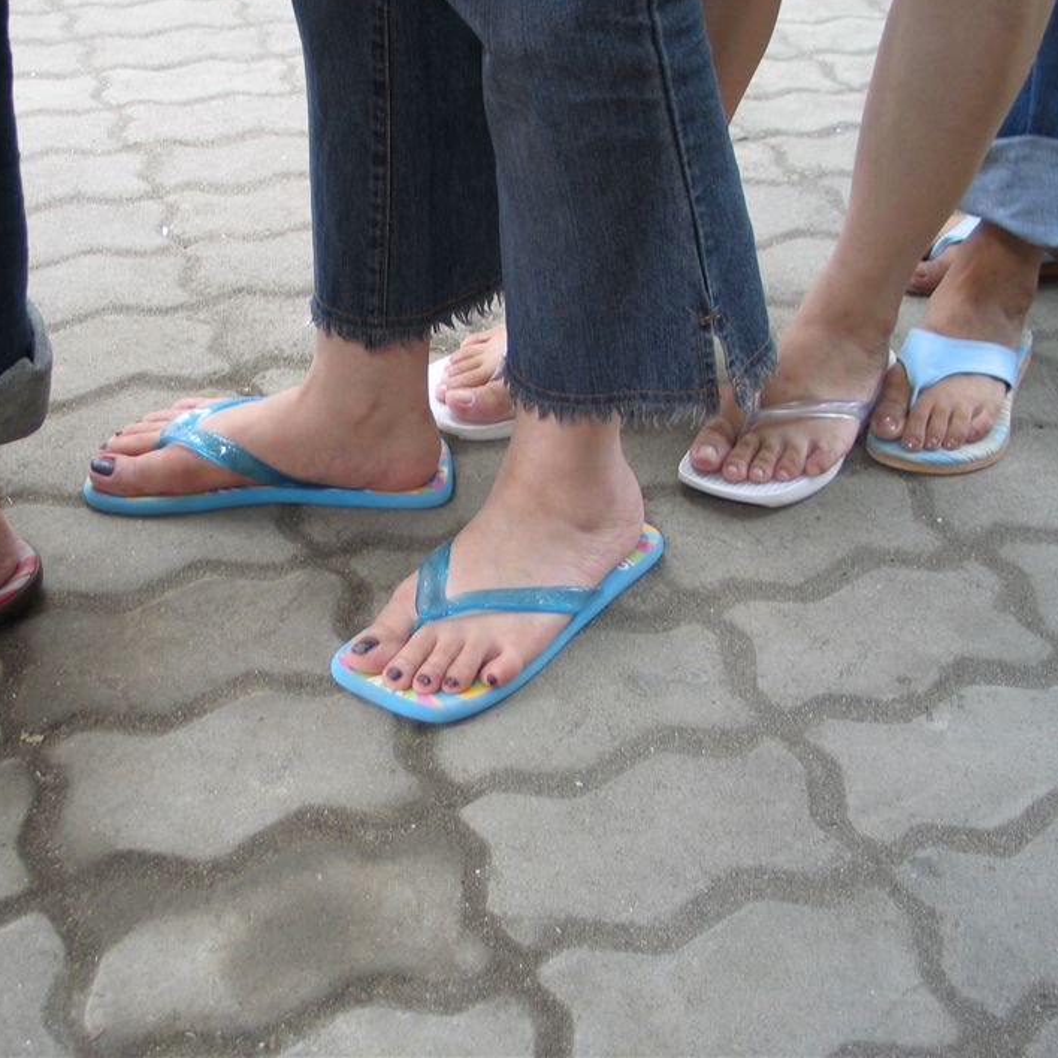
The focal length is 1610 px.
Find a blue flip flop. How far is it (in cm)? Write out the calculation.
Pixel: (263, 480)
Edges: (85, 480), (453, 489)
Size in the image = sqrt((453 - 85)^2 + (489 - 480)^2) = 368 px
Physical size ≈ 26.3 cm
Depth = focal length * physical size / size in the image = 1610 * 26.3 / 368 = 115.1 cm
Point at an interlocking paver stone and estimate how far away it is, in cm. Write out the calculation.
Pixel: (287, 940)
Edges: (91, 995), (458, 894)
Size in the image = sqrt((458 - 91)^2 + (995 - 894)^2) = 381 px
Physical size ≈ 20.6 cm
Depth = focal length * physical size / size in the image = 1610 * 20.6 / 381 = 87.0 cm
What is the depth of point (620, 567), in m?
1.085
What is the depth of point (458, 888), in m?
0.903
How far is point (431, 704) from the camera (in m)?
0.987
